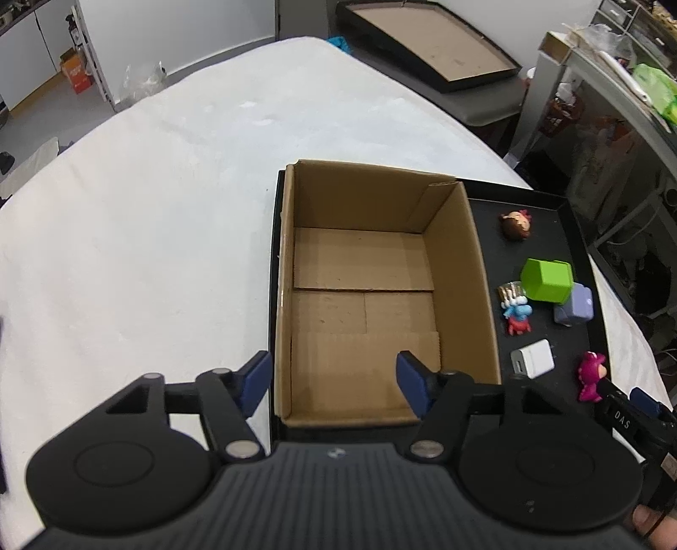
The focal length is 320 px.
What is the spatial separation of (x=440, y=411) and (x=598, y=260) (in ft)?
2.715

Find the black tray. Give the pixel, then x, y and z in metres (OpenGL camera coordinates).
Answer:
[576, 236], at (0.332, 0.061, -0.336)

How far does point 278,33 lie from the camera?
48.56 inches

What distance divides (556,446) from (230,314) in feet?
0.905

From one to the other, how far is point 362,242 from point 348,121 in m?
0.214

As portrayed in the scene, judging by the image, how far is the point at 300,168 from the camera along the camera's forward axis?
0.238m

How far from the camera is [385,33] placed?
1.574 ft

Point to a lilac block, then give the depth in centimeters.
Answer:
(575, 304), 27.6 centimeters

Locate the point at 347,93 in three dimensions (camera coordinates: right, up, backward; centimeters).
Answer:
(2.0, 29.9, -43.7)

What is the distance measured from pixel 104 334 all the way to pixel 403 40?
74.5 centimetres

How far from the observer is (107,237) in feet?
1.009

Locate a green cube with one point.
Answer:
(546, 279)

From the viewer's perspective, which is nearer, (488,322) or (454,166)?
(488,322)

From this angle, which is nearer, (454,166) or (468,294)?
(468,294)

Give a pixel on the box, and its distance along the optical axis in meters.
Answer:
[372,292], 0.293 meters

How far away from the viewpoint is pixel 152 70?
2.982 feet

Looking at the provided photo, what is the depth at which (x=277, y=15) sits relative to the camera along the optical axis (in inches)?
44.71

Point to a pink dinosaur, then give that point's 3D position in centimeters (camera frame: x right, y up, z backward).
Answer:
(591, 375), at (30.0, -10.9, -26.5)

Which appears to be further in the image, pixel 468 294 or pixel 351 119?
pixel 351 119

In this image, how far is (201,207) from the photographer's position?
33.2cm

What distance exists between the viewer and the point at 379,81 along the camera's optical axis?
455 mm

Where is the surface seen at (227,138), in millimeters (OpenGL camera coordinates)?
(-148, 196, -382)

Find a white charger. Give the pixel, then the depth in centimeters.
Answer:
(532, 357), 27.0 centimeters
